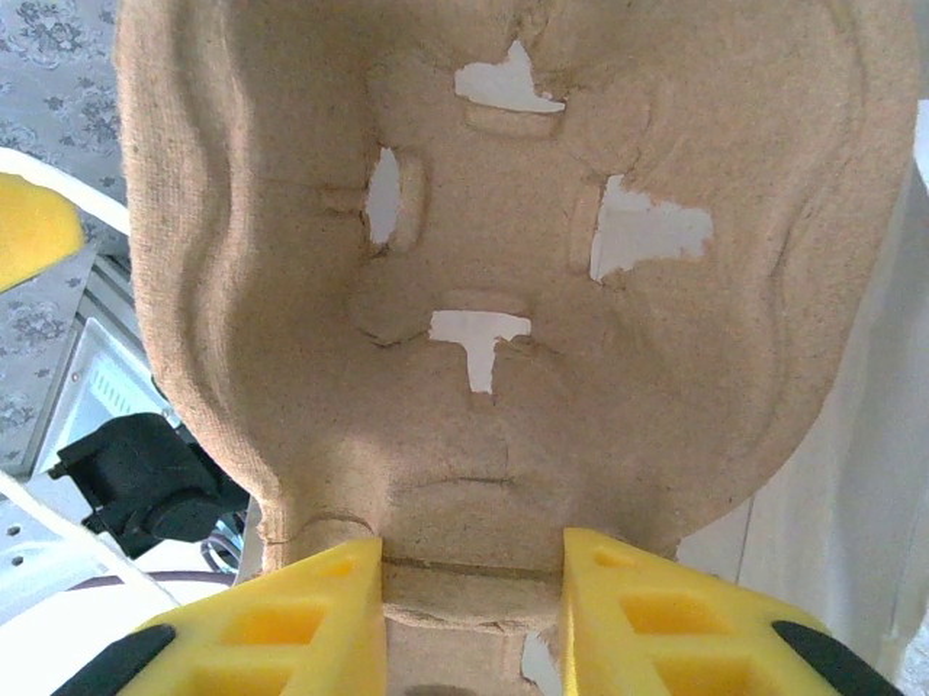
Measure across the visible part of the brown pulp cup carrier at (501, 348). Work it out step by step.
Real size ≈ 10.0 cm
Edge pixels: (147, 348), (842, 348)
Apparent size = 842 - 147 = 695 px
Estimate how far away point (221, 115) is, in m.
0.073
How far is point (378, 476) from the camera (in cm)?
9.3
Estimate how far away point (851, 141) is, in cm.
7.3
